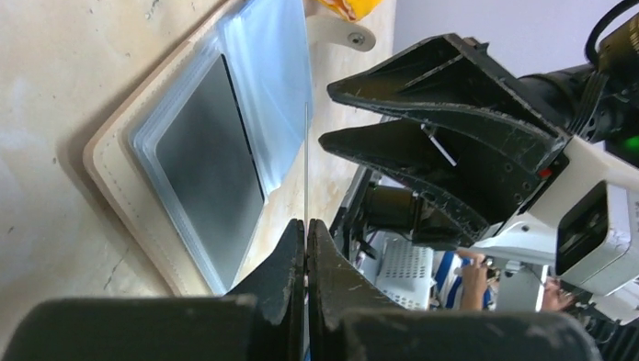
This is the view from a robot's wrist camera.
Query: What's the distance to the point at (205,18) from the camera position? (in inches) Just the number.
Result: 5.6
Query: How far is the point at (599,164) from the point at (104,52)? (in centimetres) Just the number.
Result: 22.9
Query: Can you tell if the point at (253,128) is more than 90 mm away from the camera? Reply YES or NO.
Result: YES.
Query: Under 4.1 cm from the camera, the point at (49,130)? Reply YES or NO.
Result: NO.
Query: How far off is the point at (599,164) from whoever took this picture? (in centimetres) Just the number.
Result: 20.8
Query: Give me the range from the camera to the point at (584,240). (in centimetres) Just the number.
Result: 19.9
